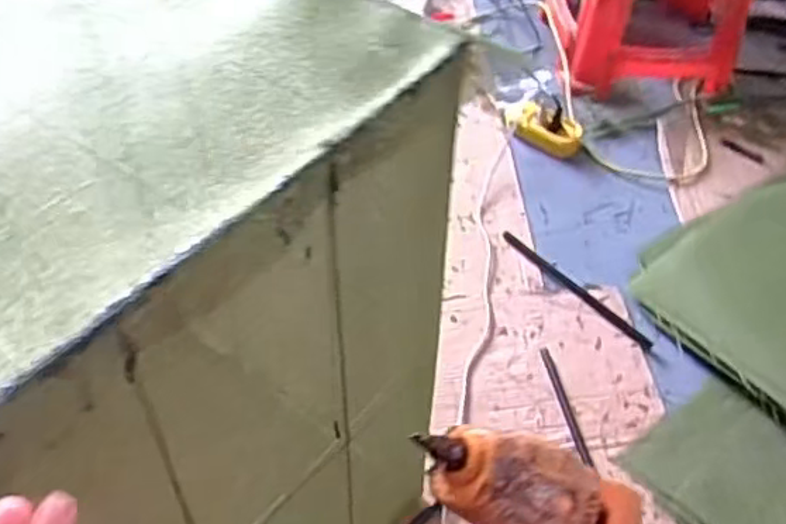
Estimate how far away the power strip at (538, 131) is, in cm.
133.0
